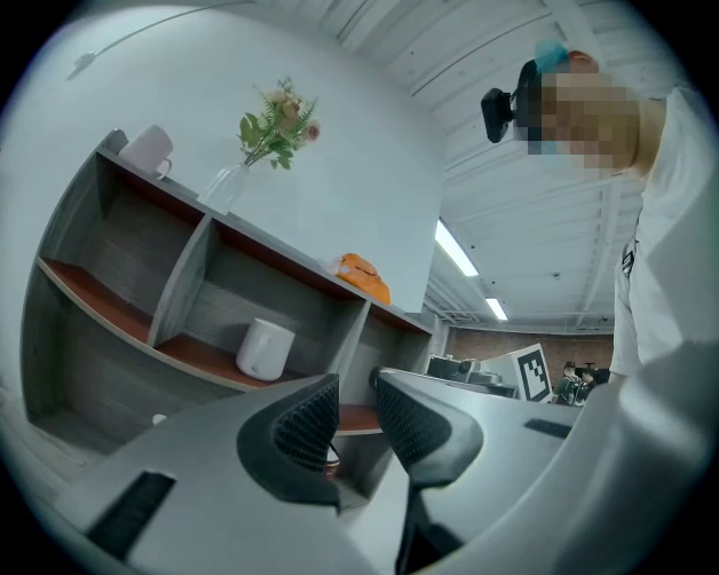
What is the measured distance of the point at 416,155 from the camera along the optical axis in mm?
751

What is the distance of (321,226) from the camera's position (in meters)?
0.435

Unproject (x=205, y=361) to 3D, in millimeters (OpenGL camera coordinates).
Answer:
(-243, -117, -207)

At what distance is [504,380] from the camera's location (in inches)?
4.90

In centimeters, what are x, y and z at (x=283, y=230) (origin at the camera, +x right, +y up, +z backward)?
(-18.0, 13.4, -37.9)

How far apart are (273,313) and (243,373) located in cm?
14.7

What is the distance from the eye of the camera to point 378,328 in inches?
20.08

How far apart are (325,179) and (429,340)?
0.558 metres

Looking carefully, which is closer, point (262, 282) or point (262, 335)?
point (262, 335)

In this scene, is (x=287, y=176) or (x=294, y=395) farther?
(x=287, y=176)

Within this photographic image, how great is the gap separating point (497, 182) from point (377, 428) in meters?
2.073

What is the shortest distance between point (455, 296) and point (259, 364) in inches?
151.43

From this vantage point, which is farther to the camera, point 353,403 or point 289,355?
point 353,403

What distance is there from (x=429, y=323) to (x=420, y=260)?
0.941 feet

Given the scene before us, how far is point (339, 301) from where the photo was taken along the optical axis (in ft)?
1.384

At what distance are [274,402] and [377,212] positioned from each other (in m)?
0.584

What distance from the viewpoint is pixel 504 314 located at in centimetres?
300.0

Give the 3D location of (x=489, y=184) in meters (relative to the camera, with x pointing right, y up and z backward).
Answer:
(1.282, 1.013, -1.316)

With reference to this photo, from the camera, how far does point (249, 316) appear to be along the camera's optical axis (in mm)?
327

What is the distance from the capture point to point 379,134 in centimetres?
61.0

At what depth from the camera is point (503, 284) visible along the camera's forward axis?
243.1 cm

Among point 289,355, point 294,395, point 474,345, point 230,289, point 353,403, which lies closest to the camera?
point 294,395

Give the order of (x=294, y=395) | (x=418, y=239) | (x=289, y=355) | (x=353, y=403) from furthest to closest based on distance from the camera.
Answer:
(x=418, y=239), (x=353, y=403), (x=289, y=355), (x=294, y=395)
